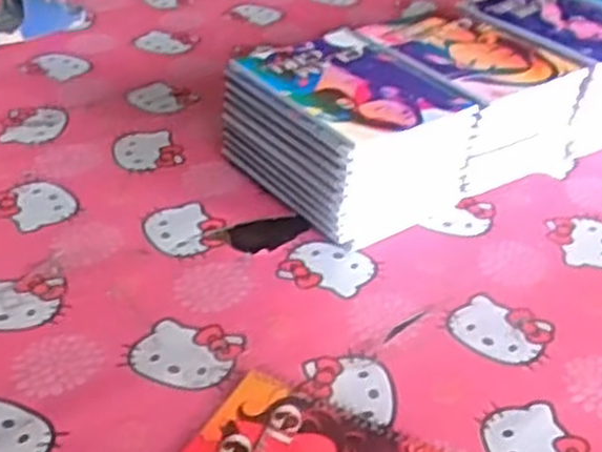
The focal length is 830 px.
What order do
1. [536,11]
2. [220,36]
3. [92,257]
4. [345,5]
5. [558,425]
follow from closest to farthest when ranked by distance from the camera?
[558,425]
[92,257]
[536,11]
[220,36]
[345,5]

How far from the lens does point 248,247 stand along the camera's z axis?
77.0 cm

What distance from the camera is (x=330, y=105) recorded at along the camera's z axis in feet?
2.535

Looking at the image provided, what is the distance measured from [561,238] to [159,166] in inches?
16.65

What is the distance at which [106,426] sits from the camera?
588 millimetres

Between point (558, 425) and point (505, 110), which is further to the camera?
point (505, 110)

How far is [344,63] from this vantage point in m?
0.845

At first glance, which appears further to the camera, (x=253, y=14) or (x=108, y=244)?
(x=253, y=14)

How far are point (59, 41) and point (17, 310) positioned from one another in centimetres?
56.6

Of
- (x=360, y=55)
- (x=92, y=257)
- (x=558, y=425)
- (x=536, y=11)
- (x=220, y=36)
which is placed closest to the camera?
(x=558, y=425)

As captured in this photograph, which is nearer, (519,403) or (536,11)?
(519,403)

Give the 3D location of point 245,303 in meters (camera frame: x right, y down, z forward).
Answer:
(-0.047, 0.066, 0.703)

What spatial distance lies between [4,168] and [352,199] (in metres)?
0.382

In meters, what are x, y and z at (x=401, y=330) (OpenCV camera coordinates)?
(0.084, 0.087, 0.687)

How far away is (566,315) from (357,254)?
0.192 metres

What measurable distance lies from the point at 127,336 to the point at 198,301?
0.069 meters

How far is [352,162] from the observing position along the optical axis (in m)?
0.713

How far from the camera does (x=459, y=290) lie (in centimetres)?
73.7

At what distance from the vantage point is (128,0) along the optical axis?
1.300m

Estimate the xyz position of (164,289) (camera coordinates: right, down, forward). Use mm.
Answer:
(-118, 55, 714)

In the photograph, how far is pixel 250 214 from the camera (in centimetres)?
81.4

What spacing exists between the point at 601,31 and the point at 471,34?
16.4cm

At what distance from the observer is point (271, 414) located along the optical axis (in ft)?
1.957
